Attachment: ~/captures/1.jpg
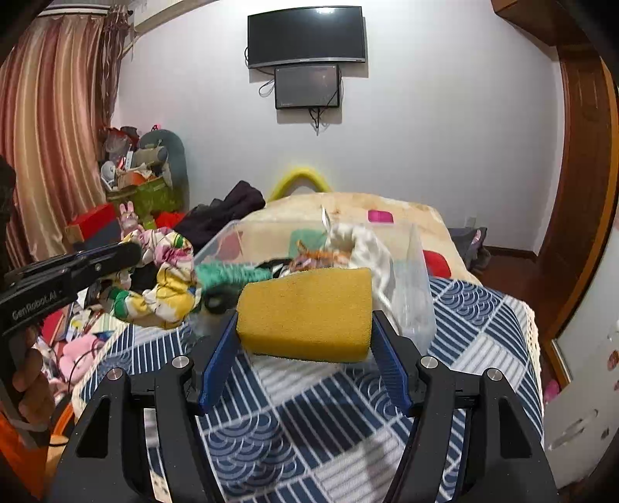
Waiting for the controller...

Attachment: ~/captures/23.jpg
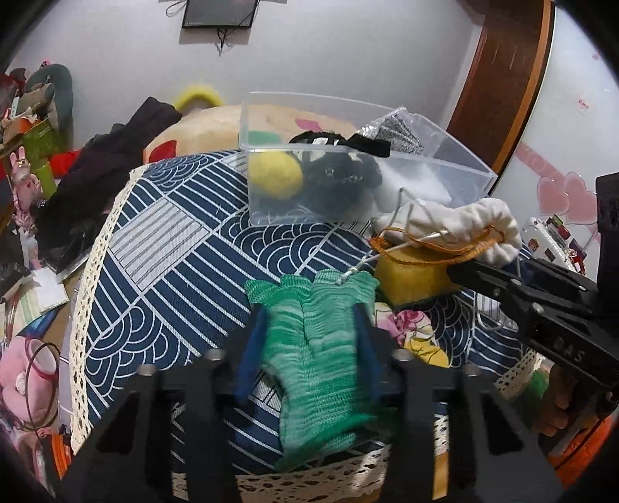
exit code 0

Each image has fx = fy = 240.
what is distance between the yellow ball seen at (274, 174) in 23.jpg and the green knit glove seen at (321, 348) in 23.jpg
Straight line: 0.110 meters.

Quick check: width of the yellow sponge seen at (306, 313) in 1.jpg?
Approximately 0.043 meters.

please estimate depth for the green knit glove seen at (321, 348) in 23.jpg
0.104 meters, roughly.

